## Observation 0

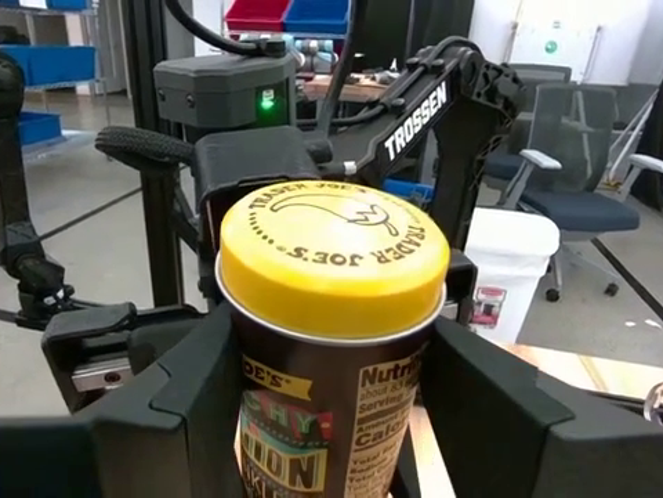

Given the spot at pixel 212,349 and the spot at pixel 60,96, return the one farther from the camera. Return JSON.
{"result": "spot at pixel 60,96"}
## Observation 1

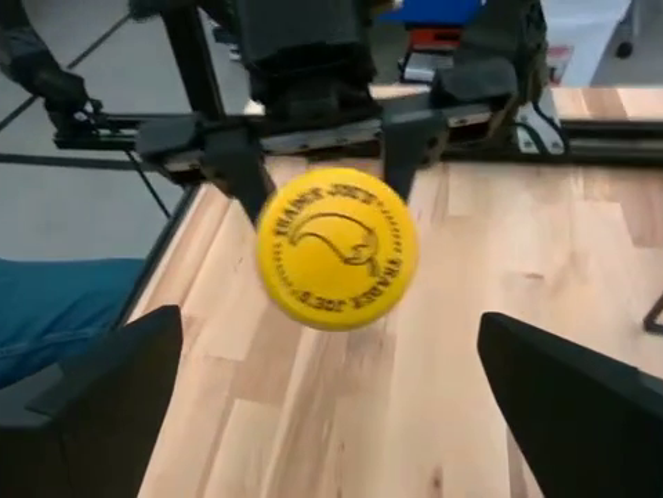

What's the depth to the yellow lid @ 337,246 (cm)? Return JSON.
{"result_cm": 13.2}
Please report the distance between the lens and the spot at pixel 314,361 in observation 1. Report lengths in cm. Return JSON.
{"result_cm": 41.0}
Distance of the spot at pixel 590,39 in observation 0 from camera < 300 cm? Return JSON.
{"result": false}
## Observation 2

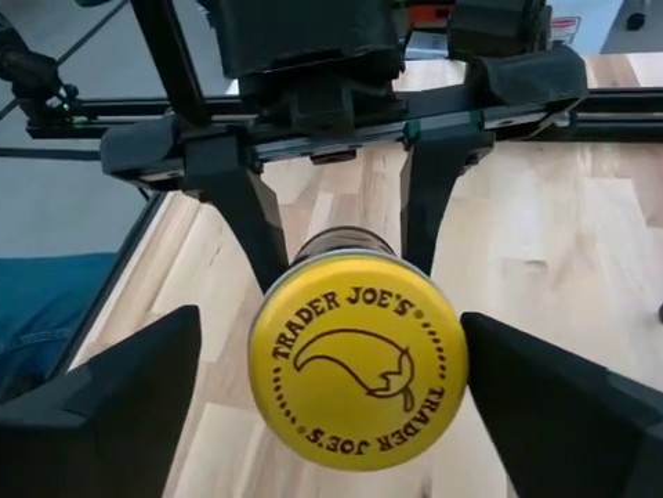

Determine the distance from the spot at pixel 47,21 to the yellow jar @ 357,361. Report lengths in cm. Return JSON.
{"result_cm": 409.6}
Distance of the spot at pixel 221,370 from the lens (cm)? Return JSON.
{"result_cm": 37.2}
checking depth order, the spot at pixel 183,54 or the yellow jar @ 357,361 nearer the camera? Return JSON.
{"result": "yellow jar @ 357,361"}
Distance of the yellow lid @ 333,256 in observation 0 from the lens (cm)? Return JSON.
{"result_cm": 8.1}
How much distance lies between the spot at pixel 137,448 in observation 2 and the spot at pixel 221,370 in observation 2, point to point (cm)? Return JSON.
{"result_cm": 31.7}
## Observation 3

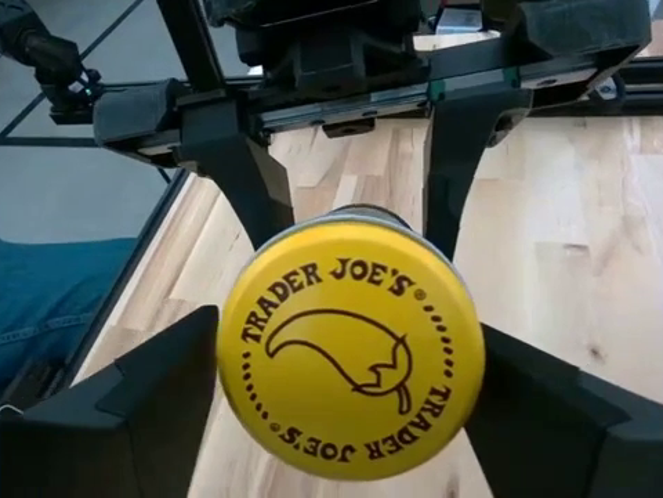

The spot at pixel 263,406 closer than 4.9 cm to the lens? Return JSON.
{"result": false}
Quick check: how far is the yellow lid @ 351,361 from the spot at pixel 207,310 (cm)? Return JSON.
{"result_cm": 4.1}
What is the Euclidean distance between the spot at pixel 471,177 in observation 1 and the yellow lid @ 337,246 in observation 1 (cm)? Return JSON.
{"result_cm": 47.2}
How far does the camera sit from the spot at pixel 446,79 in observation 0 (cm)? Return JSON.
{"result_cm": 40.1}
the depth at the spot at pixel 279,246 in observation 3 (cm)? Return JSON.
{"result_cm": 7.7}
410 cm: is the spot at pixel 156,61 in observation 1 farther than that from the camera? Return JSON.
{"result": false}
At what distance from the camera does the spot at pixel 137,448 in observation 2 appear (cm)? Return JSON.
{"result_cm": 6.9}
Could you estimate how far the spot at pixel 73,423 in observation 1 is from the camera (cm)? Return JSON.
{"result_cm": 5.9}
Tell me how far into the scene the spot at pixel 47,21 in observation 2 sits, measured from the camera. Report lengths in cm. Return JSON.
{"result_cm": 314.2}
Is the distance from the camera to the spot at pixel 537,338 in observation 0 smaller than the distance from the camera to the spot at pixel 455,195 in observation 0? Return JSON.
{"result": false}
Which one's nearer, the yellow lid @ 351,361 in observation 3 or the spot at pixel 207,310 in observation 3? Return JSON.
{"result": "yellow lid @ 351,361 in observation 3"}
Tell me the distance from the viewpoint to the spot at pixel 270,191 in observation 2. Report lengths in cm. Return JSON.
{"result_cm": 19.6}
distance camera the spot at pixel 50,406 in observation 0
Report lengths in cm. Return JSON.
{"result_cm": 151.3}
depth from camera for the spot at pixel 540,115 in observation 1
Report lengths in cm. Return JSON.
{"result_cm": 57.5}
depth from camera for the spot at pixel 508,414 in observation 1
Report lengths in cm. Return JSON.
{"result_cm": 9.8}
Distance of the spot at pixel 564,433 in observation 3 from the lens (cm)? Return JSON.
{"result_cm": 6.9}
